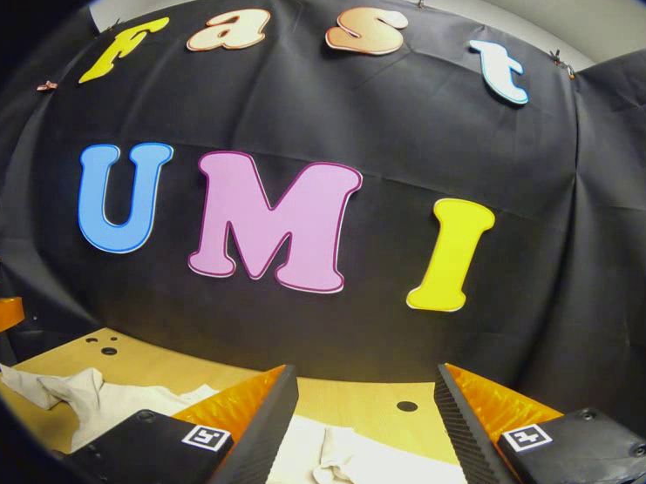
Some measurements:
Taking depth into account, pixel (261, 246) and pixel (168, 311) are 13.8 inches apart.
The camera sees pixel (177, 111) at a depth of 22.2 inches.
The z-distance from the camera to pixel (430, 44) is 21.0 inches.
Of pixel (365, 117) and pixel (168, 311), the one in front from the camera's view is pixel (365, 117).
Pixel (350, 425) is at a depth of 19.7 inches.
